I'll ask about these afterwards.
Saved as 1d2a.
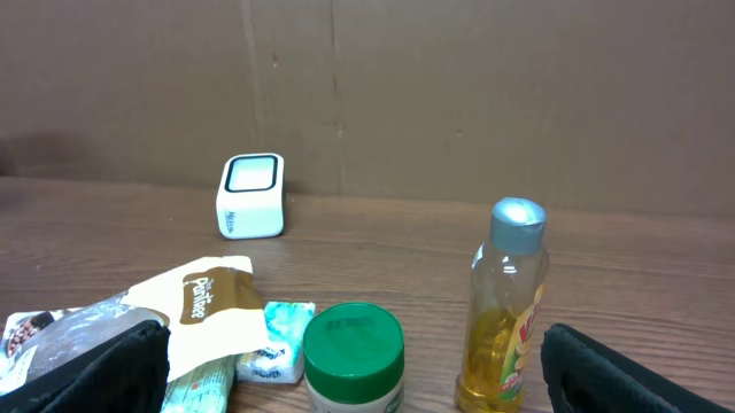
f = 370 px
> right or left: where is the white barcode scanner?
left
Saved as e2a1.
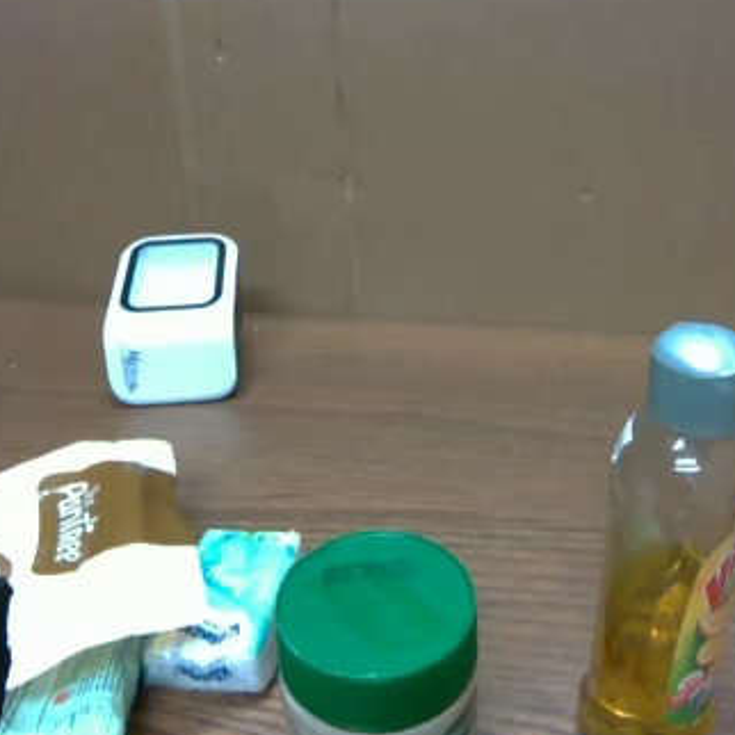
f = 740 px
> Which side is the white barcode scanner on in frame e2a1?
left
